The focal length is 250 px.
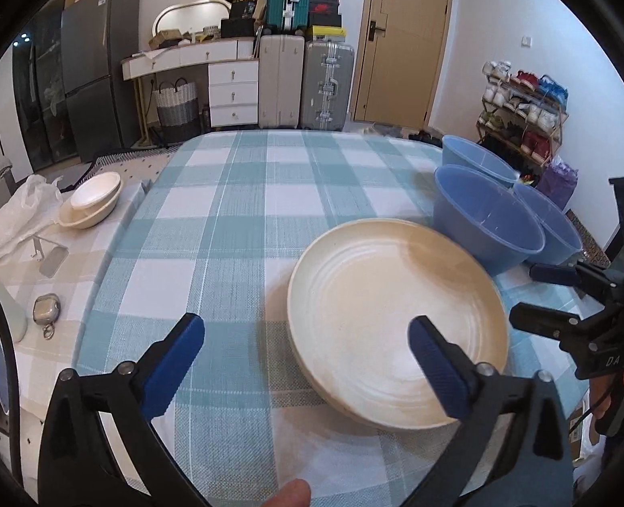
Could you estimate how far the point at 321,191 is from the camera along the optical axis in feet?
1.438

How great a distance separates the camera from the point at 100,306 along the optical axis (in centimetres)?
22.1

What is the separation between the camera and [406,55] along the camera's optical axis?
202.2cm

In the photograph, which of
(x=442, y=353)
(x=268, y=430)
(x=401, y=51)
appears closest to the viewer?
(x=442, y=353)

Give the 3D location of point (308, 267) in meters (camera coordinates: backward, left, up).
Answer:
(-0.265, 0.004, -0.015)

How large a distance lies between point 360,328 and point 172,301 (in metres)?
0.214

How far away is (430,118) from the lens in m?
2.693

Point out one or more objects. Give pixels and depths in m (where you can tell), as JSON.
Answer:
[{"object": "earbud case", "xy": [46, 310]}, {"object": "teal checked tablecloth", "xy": [239, 217], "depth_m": 0.365}, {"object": "white plastic bag", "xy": [18, 217]}, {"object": "metal stand", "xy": [50, 257]}, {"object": "large cream plate", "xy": [396, 322], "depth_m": 0.257}]

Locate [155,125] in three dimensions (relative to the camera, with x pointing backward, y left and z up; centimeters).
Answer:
(-202.6, 170.4, 138.8)

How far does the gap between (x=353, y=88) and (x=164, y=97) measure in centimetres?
201.4

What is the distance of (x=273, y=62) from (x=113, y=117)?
153.5 cm

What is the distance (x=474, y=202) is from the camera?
368mm

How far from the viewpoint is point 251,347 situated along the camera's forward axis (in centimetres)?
22.9

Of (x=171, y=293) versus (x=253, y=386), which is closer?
(x=253, y=386)

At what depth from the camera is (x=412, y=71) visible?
2.190 meters

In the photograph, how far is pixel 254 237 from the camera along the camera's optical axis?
0.339 metres

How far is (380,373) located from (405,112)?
3.276m

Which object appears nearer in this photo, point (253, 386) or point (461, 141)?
point (253, 386)
